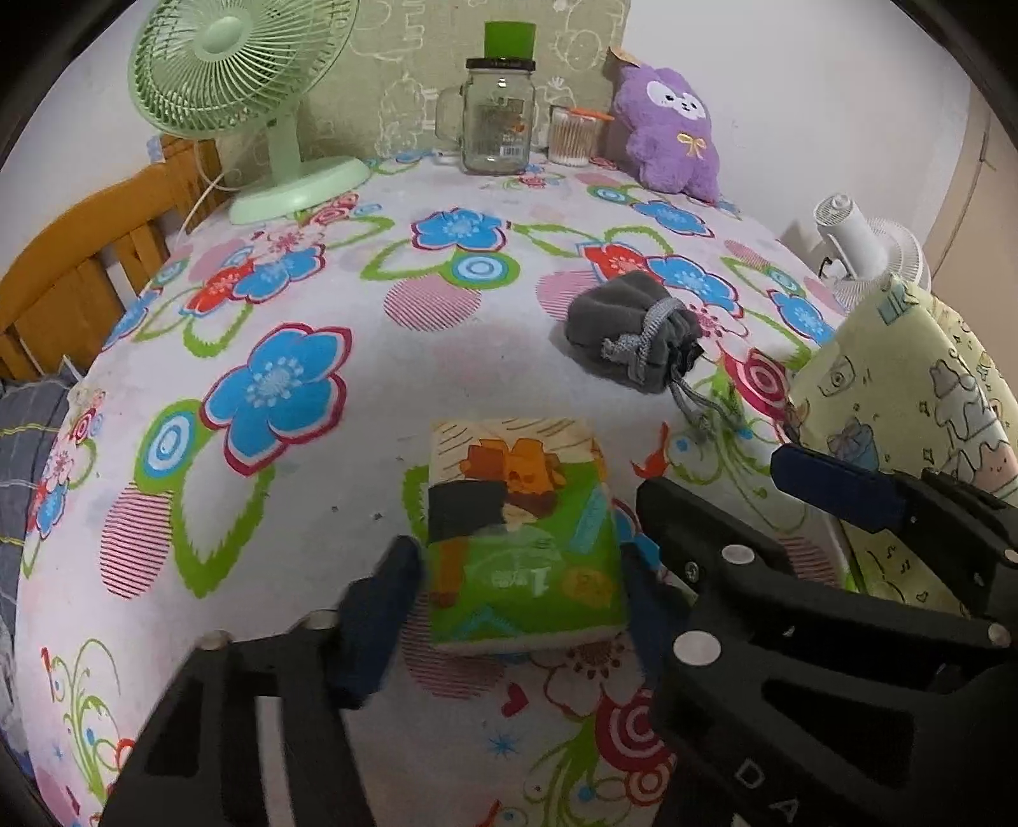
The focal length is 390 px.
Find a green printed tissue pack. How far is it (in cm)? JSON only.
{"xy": [522, 535], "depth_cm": 10.7}
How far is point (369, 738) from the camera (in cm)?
8.8
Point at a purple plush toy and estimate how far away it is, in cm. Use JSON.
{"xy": [672, 131], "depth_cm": 32.7}
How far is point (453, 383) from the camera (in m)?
0.168
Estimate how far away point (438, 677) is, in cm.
10.2
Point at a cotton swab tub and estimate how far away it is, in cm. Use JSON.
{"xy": [573, 134], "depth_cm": 36.5}
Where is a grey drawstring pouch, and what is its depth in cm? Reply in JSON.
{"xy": [637, 334], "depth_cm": 15.0}
